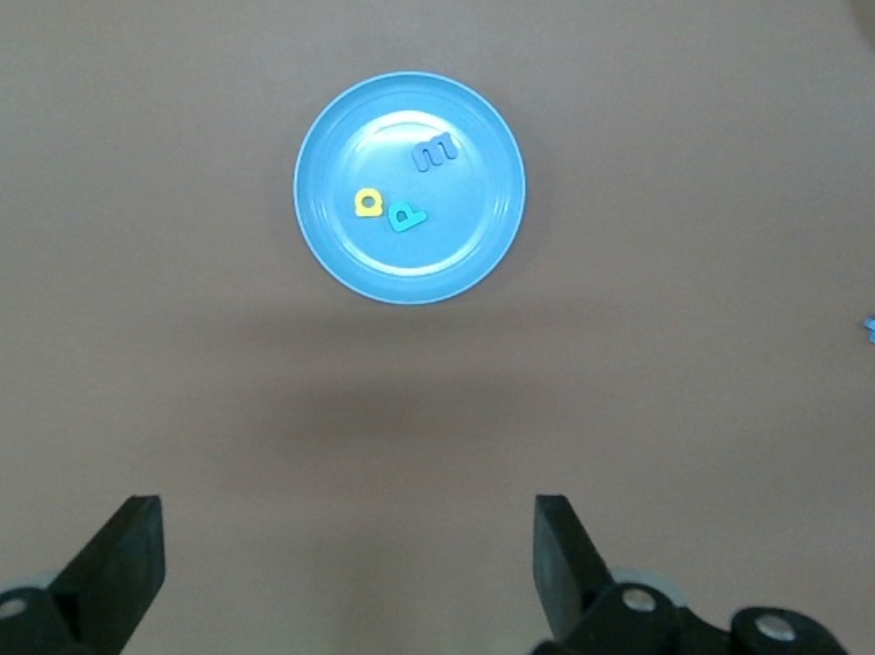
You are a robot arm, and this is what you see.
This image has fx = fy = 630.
Query: Must the end effector translate rightward to align with the blue plate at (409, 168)?
(A) No
(B) Yes
Result: (B) Yes
Query: Based on the hand-eye camera, up or down to aim at the blue plate?
(A) down
(B) up
Result: (B) up
Query: How much reach is still needed along the approach axis to get level with the blue plate?
(A) 1142 mm
(B) 1929 mm
(C) 676 mm
(D) 400 mm
Result: (D) 400 mm
